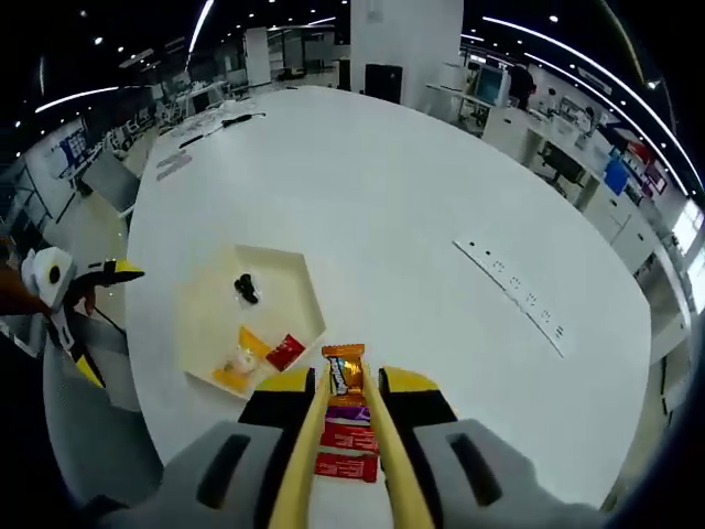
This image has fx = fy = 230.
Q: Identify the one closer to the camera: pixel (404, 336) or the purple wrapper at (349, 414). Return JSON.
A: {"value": "purple wrapper at (349, 414)"}
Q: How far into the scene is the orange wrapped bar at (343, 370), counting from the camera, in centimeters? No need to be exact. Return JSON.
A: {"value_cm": 12}
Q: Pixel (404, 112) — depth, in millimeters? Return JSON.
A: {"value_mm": 842}
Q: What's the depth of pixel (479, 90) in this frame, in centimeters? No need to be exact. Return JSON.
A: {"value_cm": 147}
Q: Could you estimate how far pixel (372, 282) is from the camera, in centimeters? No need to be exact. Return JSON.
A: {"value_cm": 32}
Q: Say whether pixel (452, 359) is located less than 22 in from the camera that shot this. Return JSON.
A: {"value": true}
